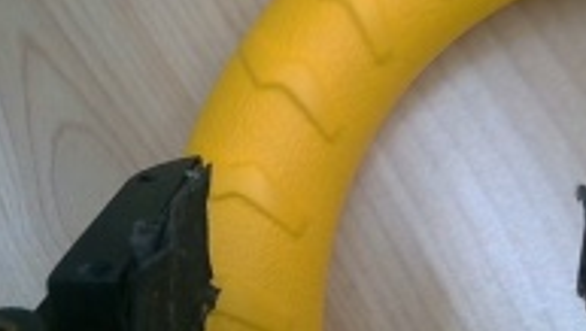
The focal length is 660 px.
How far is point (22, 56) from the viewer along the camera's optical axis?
0.204m

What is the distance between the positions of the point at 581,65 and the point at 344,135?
0.080 m

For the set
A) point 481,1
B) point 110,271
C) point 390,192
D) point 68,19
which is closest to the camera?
point 110,271

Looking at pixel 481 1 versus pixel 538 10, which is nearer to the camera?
pixel 481 1

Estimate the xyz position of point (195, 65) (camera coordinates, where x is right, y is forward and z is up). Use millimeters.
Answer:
(-28, 197, 30)

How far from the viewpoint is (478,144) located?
0.183m

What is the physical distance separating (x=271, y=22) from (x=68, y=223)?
0.279ft

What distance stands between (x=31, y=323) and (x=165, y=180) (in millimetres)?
29

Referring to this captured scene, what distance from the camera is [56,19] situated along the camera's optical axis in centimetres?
20.5

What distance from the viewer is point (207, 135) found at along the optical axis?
152 mm

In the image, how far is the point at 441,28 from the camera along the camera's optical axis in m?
0.160

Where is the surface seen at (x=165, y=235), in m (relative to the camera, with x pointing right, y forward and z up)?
(-0.015, 0.081, -0.008)

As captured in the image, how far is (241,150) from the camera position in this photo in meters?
0.147

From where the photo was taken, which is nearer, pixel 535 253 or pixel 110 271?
pixel 110 271

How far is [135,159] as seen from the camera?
193mm

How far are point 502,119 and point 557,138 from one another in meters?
0.016

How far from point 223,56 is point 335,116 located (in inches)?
2.33

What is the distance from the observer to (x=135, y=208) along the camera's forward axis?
0.085 metres

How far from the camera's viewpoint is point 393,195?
0.183 metres

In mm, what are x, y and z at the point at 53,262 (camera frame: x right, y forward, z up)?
(-67, 190, -27)

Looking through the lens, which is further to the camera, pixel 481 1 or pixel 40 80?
pixel 40 80

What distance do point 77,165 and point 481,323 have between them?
0.122 m

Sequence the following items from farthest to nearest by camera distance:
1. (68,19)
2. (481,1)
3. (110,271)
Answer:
(68,19) → (481,1) → (110,271)
